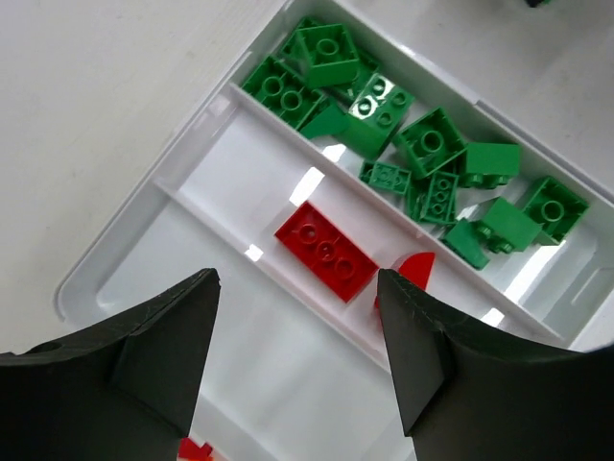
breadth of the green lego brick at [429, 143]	0.035 metres
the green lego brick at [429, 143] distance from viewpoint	0.235 metres
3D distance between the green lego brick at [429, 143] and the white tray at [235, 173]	0.134 metres
